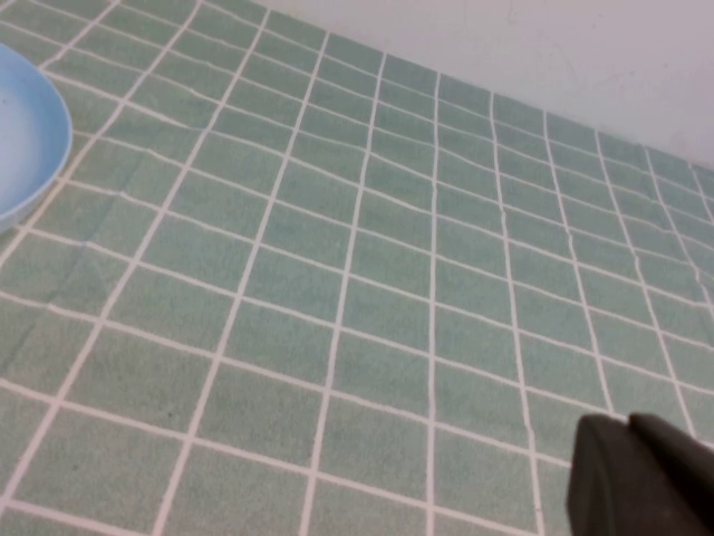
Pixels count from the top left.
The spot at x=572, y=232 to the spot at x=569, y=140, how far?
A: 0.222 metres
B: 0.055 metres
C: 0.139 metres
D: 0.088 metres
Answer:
C
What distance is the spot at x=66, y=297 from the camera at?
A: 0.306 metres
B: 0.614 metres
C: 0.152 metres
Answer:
A
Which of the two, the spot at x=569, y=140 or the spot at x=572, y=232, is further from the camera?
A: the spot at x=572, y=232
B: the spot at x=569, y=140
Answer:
B
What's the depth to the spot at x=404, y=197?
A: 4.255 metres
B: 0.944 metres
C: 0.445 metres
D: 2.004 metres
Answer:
C
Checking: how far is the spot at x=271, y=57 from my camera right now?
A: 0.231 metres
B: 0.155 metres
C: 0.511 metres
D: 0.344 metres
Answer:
C
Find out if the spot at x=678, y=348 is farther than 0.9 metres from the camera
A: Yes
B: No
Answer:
B
